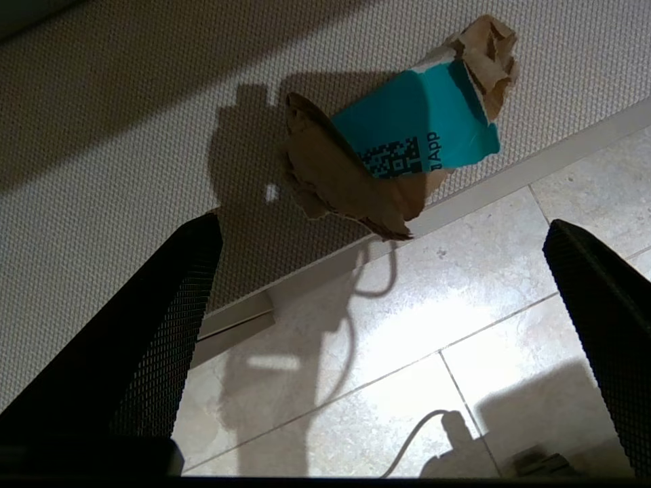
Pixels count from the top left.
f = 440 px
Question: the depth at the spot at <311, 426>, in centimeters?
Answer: 56

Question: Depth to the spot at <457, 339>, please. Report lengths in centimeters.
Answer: 56

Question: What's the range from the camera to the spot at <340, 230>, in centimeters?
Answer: 15

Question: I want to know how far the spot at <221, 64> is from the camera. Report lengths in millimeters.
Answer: 158

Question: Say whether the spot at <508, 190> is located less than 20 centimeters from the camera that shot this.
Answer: No

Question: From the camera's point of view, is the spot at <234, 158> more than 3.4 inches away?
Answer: Yes

